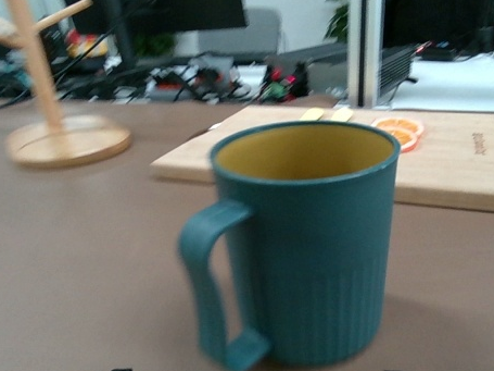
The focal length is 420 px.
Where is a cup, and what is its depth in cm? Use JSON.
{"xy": [309, 255], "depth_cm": 16.1}
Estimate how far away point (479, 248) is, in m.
0.28
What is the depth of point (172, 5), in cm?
94.6
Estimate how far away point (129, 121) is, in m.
0.65
